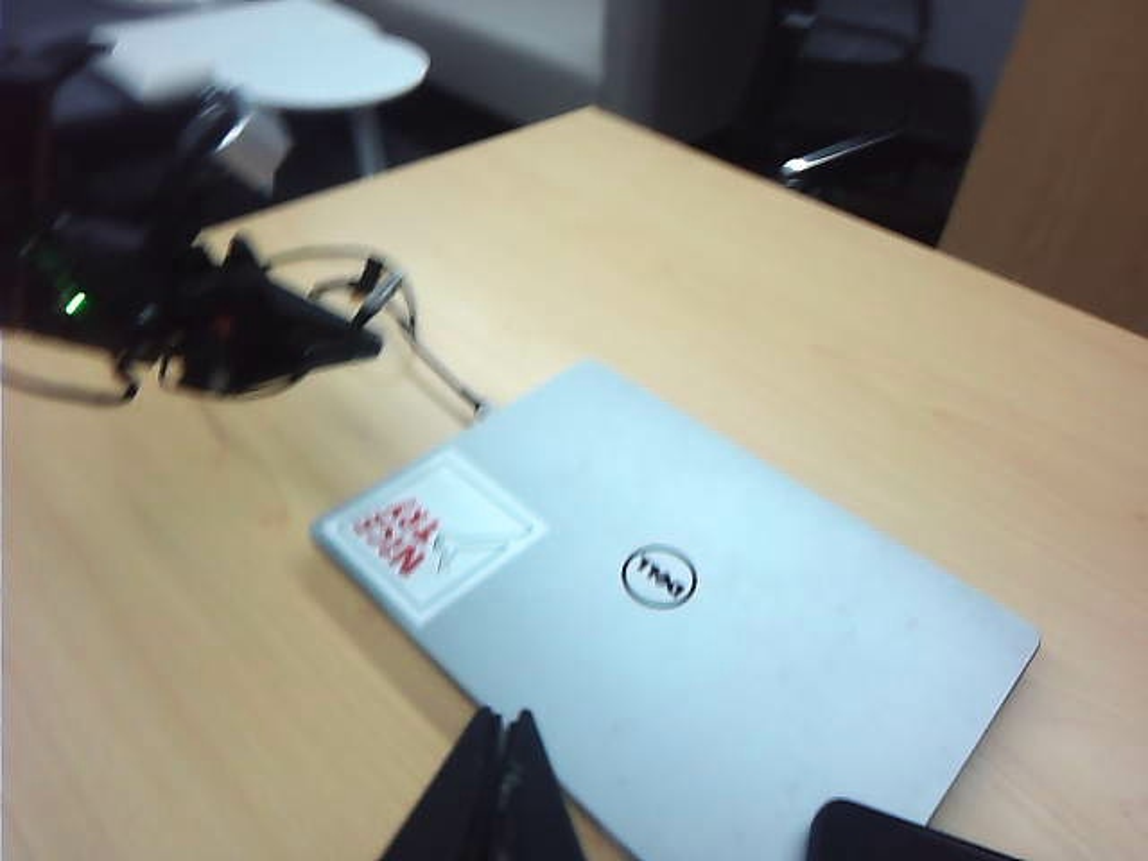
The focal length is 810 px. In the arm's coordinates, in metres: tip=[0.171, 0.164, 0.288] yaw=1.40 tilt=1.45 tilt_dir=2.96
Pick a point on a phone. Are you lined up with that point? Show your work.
Phone: at (897, 834)
Spot straight below the gripper: below the picture
Offset right in the picture ≈ 0.154 m
Offset up in the picture ≈ 0.107 m
Picture right, in the arm's axes = (cos(yaw), sin(yaw)) = (cos(1.40), sin(1.40)) = (0.170, 0.985)
Picture up, in the arm's axes = (-sin(yaw), cos(yaw)) = (-0.985, 0.170)
Move = offset right * picture right + offset up * picture up = 0.154 * (0.170, 0.985) + 0.107 * (-0.985, 0.170) = (-0.079, 0.170) m
New position = tip + move = (0.171, 0.164) + (-0.079, 0.170) = (0.092, 0.334) m
Length of the move = sqrt((-0.079)^2 + 0.170^2) = 0.187 m
Lined up (within 0.02 m)? 0.187 >= 0.02, so no
